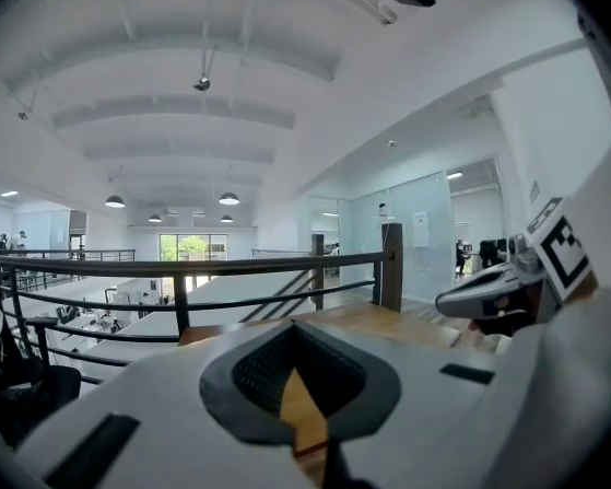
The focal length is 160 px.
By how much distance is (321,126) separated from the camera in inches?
86.16

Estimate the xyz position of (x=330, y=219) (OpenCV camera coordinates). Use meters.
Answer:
(0.719, -0.712, 4.631)

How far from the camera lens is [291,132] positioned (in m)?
3.16

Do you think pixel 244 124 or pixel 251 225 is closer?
pixel 244 124

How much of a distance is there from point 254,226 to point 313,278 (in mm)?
3975

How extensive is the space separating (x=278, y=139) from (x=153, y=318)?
14.338 feet

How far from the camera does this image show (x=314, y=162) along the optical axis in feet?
8.07

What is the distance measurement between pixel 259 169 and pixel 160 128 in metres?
2.88

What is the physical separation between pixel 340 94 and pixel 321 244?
7.362 ft

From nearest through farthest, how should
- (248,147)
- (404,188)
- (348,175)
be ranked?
(404,188) < (248,147) < (348,175)

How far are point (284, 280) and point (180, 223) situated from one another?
4647 mm

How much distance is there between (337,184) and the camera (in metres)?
4.19

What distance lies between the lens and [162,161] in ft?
10.36

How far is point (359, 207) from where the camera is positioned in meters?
4.25

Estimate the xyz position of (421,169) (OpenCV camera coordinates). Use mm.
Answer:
(2199, -1386, 2606)

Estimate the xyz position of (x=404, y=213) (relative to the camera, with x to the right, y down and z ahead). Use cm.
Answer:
(206.3, -61.5, 313.0)

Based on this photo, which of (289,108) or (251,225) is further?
(251,225)

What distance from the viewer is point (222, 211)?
5376 mm

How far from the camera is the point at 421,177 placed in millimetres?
2713

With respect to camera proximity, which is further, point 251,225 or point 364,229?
point 251,225

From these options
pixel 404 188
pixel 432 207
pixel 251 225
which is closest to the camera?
pixel 432 207

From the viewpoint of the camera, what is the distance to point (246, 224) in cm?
574.1

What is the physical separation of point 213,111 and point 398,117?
3140 mm
